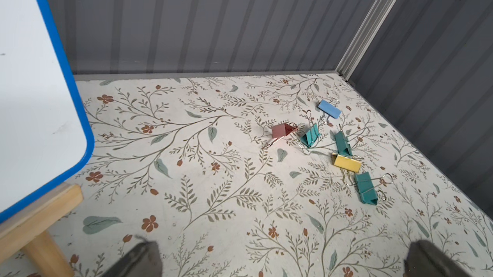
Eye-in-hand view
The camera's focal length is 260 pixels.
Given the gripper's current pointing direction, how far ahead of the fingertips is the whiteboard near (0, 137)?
71 millimetres.

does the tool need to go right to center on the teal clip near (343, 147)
Yes.

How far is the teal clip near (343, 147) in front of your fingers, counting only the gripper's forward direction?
352 millimetres.

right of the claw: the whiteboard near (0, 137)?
No.

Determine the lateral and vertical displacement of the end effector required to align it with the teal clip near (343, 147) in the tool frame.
122 millimetres right, 207 millimetres down.

